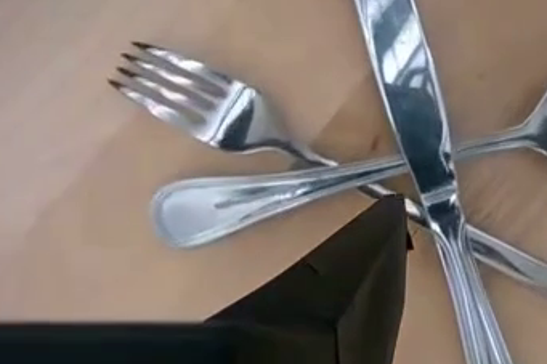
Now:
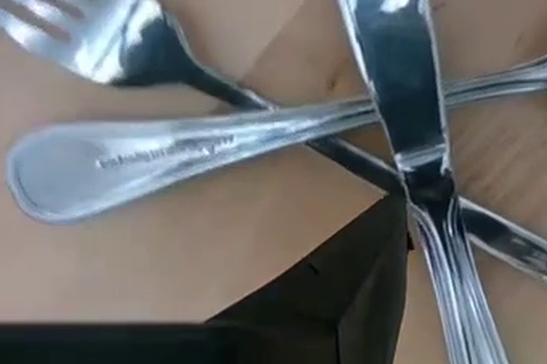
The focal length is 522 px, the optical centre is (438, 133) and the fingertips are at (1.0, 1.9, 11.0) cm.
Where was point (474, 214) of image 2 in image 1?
[477, 237]
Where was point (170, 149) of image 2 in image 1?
[264, 194]
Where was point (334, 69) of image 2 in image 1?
[375, 136]
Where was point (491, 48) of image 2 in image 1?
[483, 119]
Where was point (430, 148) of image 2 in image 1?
[444, 188]
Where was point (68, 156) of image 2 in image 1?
[192, 200]
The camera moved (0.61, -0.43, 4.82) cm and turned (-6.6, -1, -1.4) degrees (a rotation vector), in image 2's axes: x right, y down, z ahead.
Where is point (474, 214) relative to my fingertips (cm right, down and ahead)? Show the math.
Match in image 1: (477, 237)
Lens distortion: small
Without the rotation = (477, 237) rotated by (6.6, 1, 1.4) degrees = (484, 177)
Parallax in y = 177 - 214 = -37 px
Pixels from centre = 177 - 133 = 44 px
Depth = (focal length * move down - pixels from centre * move ahead) / parallax = (522 * (-0.43) - 44 * 4.82) / (-37) = (-224.46 - 212.08) / (-37) = -436.54 / (-37) = 11.8 cm
Right of the camera = (x - centre x) * depth / focal length = (474 - 438) * 11.8 / 522 = 0.8 cm
Down from the camera = (y - centre y) * depth / focal length = (214 - 133) * 11.8 / 522 = 1.8 cm
Offset = (right, down, depth) - fingertips = (0.8, 1.8, 11.8) - (1.0, 1.9, 11.0) = (-0.2, -0.1, 0.8) cm
Between the fingers? maybe
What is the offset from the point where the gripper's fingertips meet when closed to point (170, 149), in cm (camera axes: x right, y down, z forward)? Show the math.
Match in image 1: (264, 194)
Lens distortion: small
Without the rotation = (264, 194) rotated by (6.6, 1, 1.4) degrees = (274, 129)
Parallax in x = 274 - 170 = 104 px
Pixels from centre = 274 - 438 = -164 px
Depth = (focal length * move right - pixels from centre * move ahead) / parallax = (522 * 0.61 - (-164) * 4.82) / 104 = (318.42 - (-790.48)) / 104 = 1108.9 / 104 = 10.7 cm
Right of the camera = (x - centre x) * depth / focal length = (170 - 438) * 10.7 / 522 = -5.5 cm
Down from the camera = (y - centre y) * depth / focal length = (149 - 133) * 10.7 / 522 = 0.3 cm
Offset = (right, down, depth) - fingertips = (-5.5, 0.3, 10.7) - (1.0, 1.9, 11.0) = (-6.5, -1.6, -0.3) cm
Between the fingers? no
